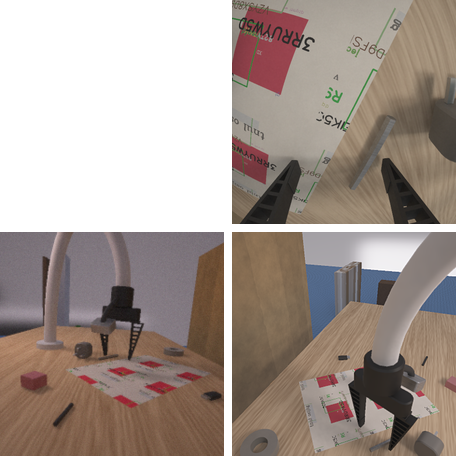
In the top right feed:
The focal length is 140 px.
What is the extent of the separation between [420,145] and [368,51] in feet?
0.29

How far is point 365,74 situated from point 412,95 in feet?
0.12

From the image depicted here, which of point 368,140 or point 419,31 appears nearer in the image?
point 419,31

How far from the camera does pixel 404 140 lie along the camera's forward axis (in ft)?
0.35

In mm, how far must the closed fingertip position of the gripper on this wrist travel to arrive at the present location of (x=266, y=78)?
89

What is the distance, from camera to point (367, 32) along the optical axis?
0.254 feet

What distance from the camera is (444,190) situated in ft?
0.47

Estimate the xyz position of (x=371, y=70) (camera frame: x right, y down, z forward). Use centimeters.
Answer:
(1.7, -2.6, 8.7)

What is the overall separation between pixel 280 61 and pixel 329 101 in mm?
43

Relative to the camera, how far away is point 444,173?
129 millimetres

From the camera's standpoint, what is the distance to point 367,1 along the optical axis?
0.227 ft

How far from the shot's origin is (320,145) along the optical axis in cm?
11.0

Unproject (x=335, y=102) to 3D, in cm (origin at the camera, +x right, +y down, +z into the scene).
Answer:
(-0.5, -0.6, 9.6)

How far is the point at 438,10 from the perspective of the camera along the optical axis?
0.07 metres

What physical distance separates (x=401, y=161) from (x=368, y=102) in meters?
0.07

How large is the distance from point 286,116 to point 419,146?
111 millimetres

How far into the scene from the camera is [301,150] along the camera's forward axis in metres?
0.11

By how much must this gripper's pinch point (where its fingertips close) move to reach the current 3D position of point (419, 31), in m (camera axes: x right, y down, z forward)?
(0.053, -0.099, -0.036)

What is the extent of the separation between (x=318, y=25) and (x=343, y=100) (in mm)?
52

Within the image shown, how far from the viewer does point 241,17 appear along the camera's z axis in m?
0.07

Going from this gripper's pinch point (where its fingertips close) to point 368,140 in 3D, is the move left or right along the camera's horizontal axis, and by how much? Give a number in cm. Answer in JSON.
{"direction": "right", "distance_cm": 2.2}

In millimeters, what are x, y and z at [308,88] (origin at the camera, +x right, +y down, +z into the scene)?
(-24, -16, 92)
